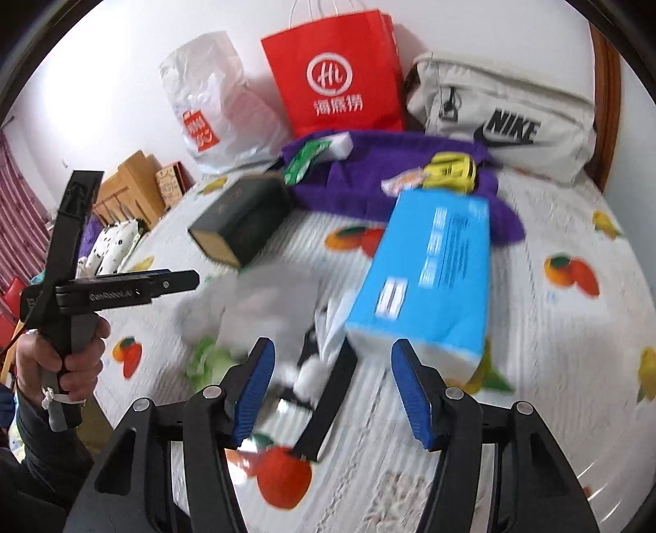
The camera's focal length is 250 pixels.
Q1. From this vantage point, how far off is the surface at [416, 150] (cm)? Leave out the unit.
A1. 37.3

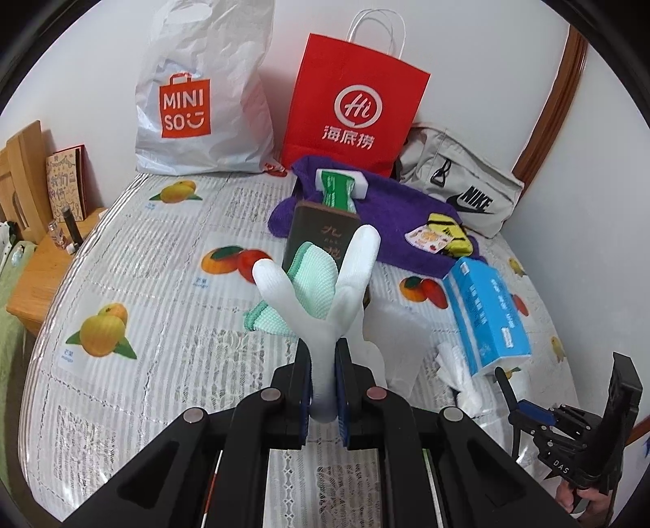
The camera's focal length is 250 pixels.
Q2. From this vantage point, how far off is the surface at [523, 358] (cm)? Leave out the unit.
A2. 23.1

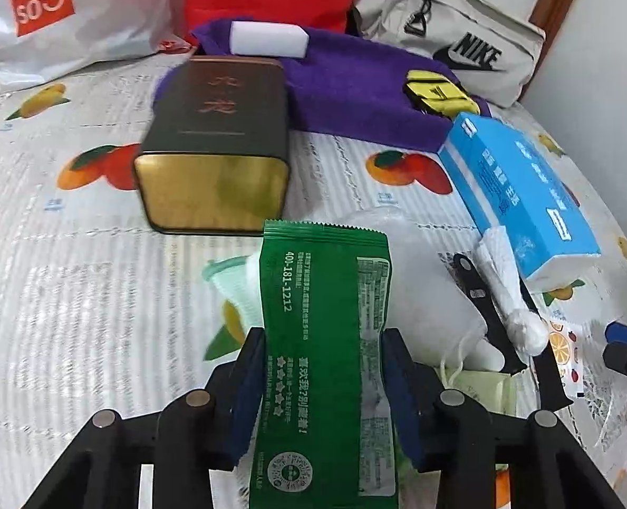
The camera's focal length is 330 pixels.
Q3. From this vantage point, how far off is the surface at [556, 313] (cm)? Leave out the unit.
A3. 20.7

